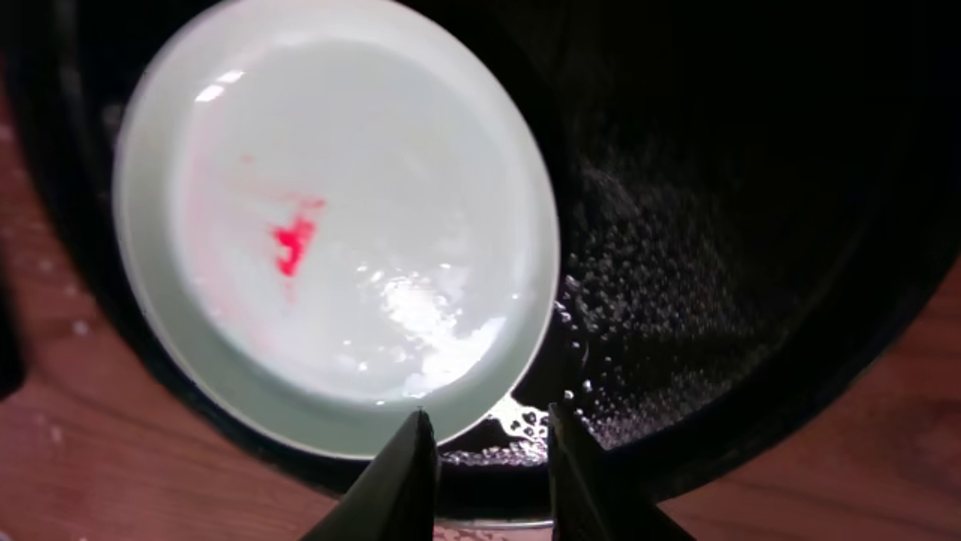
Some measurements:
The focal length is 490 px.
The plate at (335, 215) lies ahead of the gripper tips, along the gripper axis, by 5in.
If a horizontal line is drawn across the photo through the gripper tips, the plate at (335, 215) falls above it.
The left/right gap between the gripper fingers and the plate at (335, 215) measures 2in to the left.
